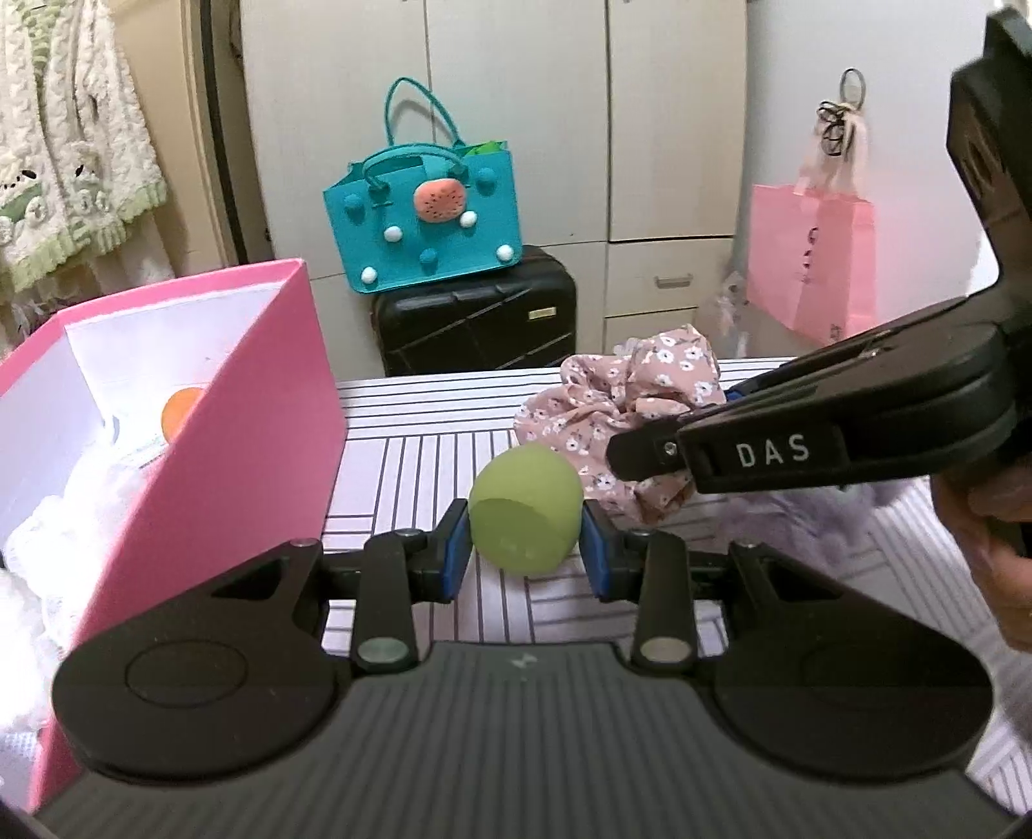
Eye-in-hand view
* **the green sponge measured width (m):** 0.037
